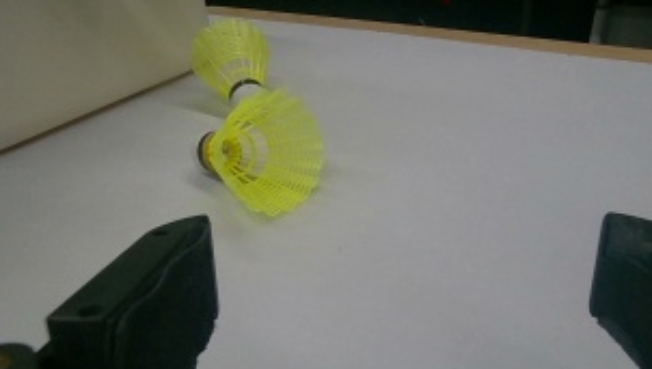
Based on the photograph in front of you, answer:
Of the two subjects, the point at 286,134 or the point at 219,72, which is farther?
the point at 219,72

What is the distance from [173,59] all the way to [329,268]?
11.96 inches

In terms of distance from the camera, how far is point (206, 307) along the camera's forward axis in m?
0.09

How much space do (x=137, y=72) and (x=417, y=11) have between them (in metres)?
1.64

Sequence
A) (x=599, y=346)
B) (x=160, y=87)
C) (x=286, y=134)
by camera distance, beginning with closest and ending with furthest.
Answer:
1. (x=599, y=346)
2. (x=286, y=134)
3. (x=160, y=87)

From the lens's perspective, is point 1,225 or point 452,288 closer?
point 452,288

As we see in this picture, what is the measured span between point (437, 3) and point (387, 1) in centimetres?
19.7

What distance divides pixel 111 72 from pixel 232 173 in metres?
0.20

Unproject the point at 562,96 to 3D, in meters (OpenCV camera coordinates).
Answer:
(0.177, -0.066, 0.340)

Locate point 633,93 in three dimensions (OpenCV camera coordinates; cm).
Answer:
(22.8, -6.8, 33.2)

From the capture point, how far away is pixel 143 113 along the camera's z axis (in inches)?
15.73

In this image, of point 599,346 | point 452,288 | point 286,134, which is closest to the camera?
point 599,346

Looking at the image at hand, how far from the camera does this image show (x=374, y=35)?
0.51 m

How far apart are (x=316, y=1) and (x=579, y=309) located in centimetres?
196.0

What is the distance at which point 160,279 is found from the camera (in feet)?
0.24

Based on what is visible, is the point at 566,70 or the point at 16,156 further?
the point at 566,70

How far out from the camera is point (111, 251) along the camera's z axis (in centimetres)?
24.9

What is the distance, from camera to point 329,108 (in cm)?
36.6

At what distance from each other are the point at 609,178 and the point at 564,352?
12.9cm

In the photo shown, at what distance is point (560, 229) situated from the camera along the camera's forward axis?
0.717 feet

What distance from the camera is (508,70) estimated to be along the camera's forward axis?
39.3 cm

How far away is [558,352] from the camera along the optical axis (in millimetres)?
163

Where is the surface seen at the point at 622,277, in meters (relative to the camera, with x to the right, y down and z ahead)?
(0.056, 0.018, 0.084)
